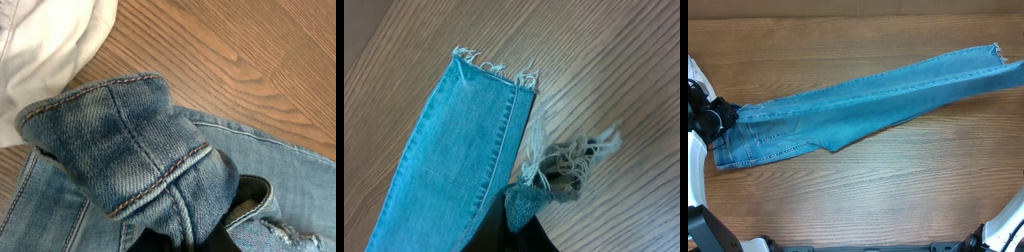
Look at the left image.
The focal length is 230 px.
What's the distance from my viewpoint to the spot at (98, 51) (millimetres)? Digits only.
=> 204
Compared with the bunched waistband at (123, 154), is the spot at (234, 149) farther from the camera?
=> yes
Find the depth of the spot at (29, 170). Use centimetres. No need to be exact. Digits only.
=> 19
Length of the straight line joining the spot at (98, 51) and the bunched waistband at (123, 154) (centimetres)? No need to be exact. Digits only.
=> 15
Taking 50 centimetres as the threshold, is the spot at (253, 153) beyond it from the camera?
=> no
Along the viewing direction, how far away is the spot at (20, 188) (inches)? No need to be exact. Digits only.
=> 7
